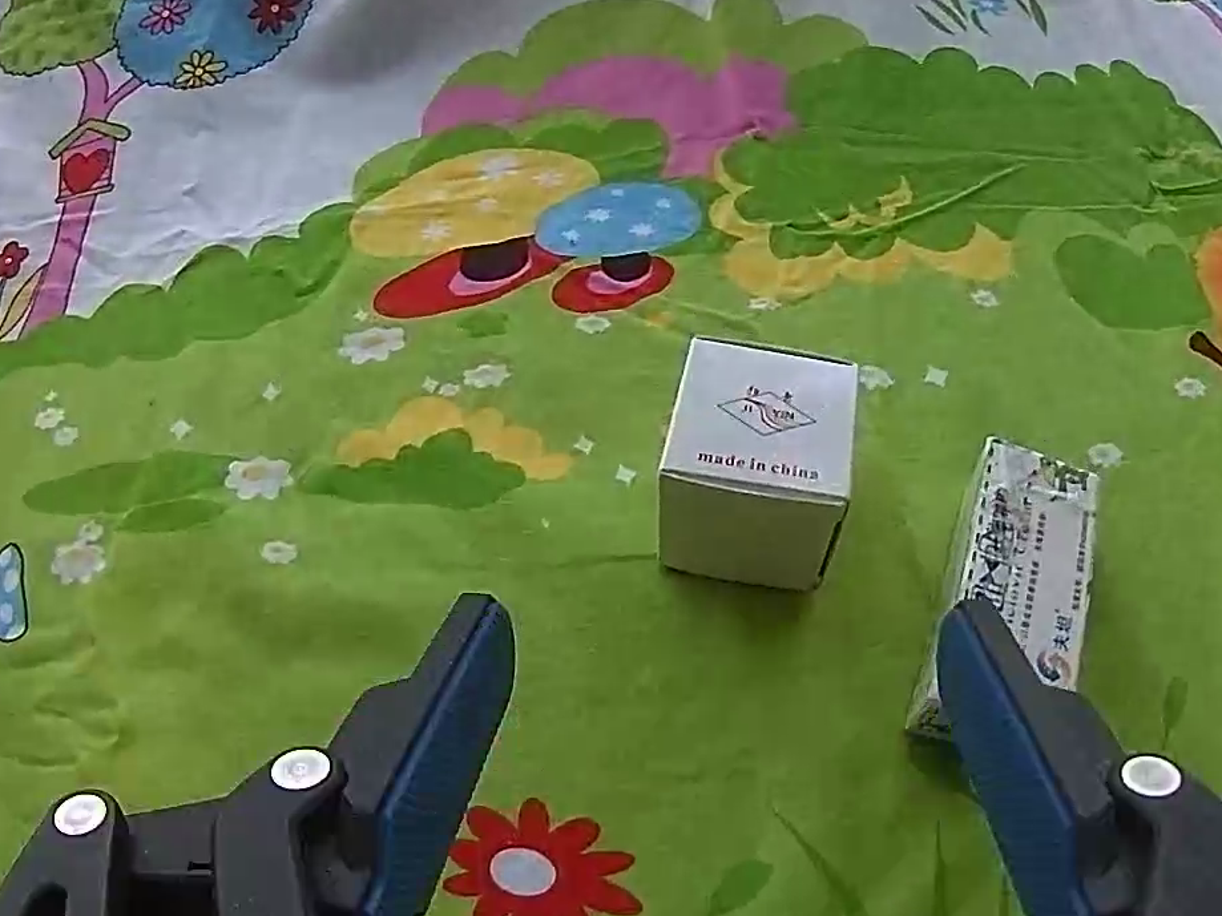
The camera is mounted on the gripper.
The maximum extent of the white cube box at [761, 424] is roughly 5.5cm.
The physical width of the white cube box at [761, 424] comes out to 3.9cm.
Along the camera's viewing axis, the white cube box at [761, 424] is 17.6cm out.
